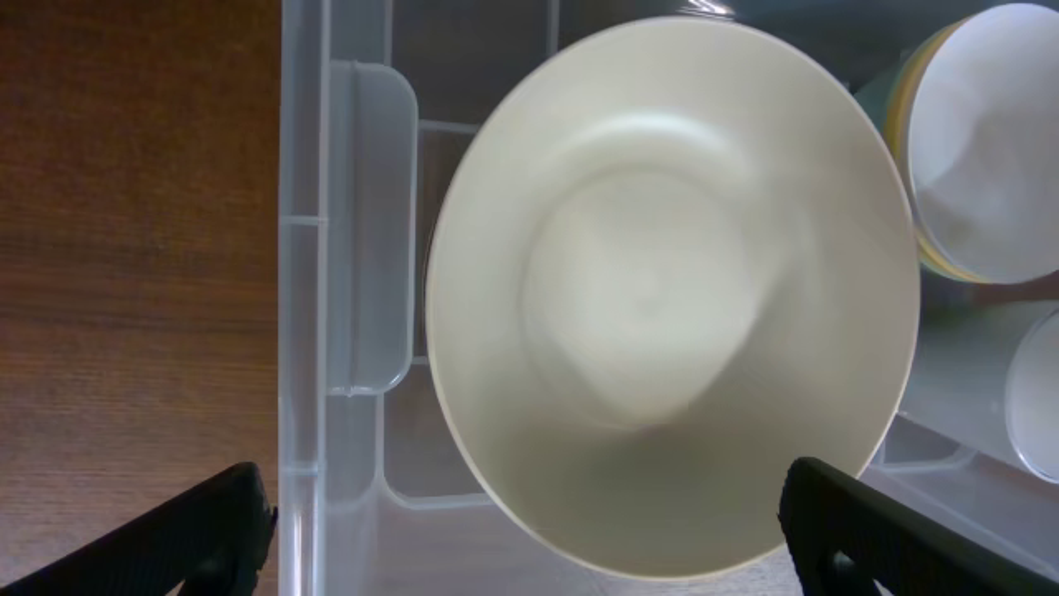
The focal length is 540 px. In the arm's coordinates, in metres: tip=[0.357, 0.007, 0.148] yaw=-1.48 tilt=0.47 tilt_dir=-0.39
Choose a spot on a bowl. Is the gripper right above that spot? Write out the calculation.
Bowl: at (670, 298)
Where the gripper would land: (465, 383)
Offset right in the picture ~ 0.097 m
Offset up in the picture ~ 0.028 m
Picture right, in the arm's axes = (cos(yaw), sin(yaw)) = (cos(-1.48), sin(-1.48)) = (0.091, -0.996)
Picture up, in the arm's axes = (-sin(yaw), cos(yaw)) = (0.996, 0.091)
Move = offset right * picture right + offset up * picture up = 0.097 * (0.091, -0.996) + 0.028 * (0.996, 0.091) = (0.037, -0.094) m
New position = tip + move = (0.357, 0.007) + (0.037, -0.094) = (0.394, -0.087) m
Length of the move = sqrt(0.037**2 + (-0.094)**2) = 0.101 m
Lined up (within 0.02 m)? 0.101 >= 0.02, so no
